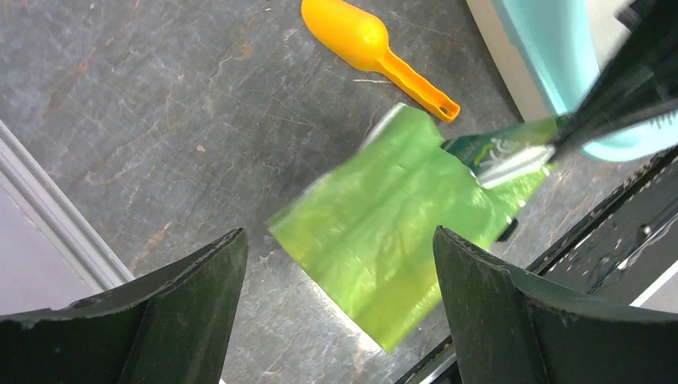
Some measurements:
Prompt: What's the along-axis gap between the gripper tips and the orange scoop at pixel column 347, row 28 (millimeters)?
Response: 314 millimeters

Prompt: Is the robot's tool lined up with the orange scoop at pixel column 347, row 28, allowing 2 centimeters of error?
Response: no

